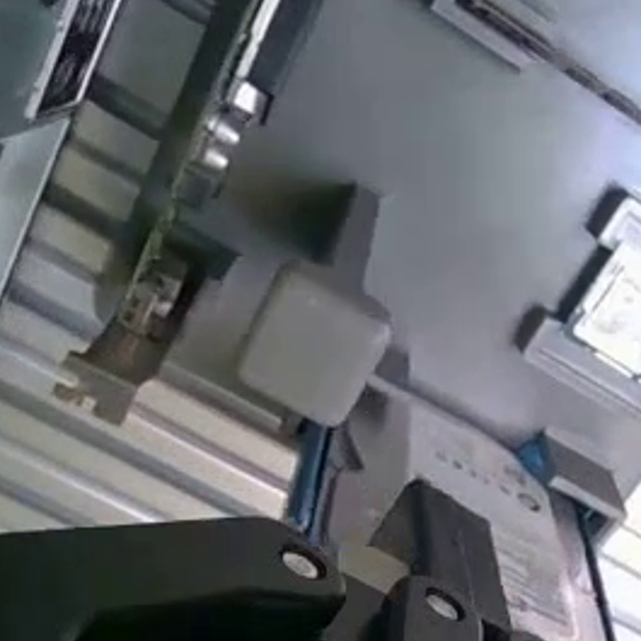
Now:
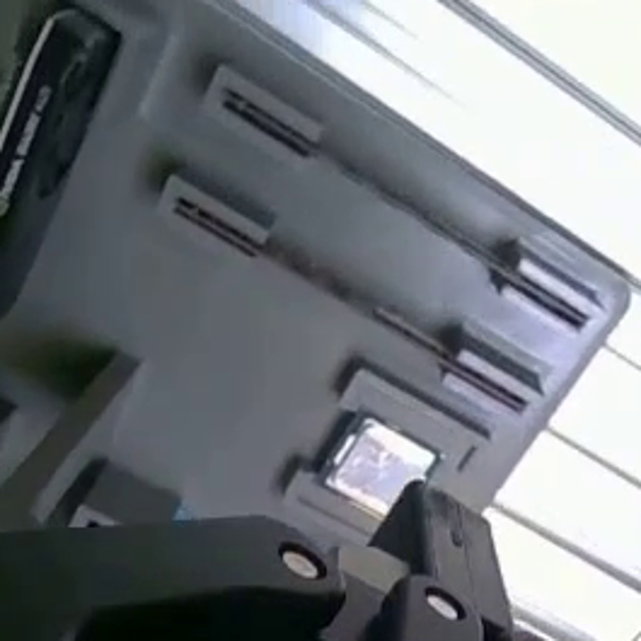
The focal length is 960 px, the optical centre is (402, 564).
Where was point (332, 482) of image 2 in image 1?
[580, 332]
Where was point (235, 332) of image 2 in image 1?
[488, 161]
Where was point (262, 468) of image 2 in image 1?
[499, 320]
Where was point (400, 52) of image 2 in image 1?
out of view
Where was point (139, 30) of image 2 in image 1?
out of view
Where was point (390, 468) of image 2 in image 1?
out of view
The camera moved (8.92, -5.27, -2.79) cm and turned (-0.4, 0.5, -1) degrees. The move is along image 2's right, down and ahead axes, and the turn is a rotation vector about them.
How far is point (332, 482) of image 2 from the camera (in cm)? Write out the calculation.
Same point in image 1: (580, 332)
Lens distortion: small
Corrected for the turn = (580, 332) rotated by (0.4, -0.5, 1) degrees = (576, 328)
Shift in x = 576 - 332 = 244 px
Pixels from centre = 576 - 402 = 174 px
Depth = (focal length * move right - pixels from centre * move ahead) / shift = (960 * 8.92 - 174 * (-2.79)) / 244 = (8563.2 - (-485.46)) / 244 = 9048.66 / 244 = 37.1 cm
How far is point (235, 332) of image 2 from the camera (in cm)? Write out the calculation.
Same point in image 1: (488, 161)
Lens distortion: small
Corrected for the turn = (488, 161) rotated by (0.4, -0.5, 1) degrees = (487, 155)
Shift in x = 487 - 235 = 252 px
Pixels from centre = 487 - 402 = 85 px
Depth = (focal length * move right - pixels from centre * move ahead) / shift = (960 * 8.92 - 85 * (-2.79)) / 252 = (8563.2 - (-237.15)) / 252 = 8800.35 / 252 = 34.9 cm
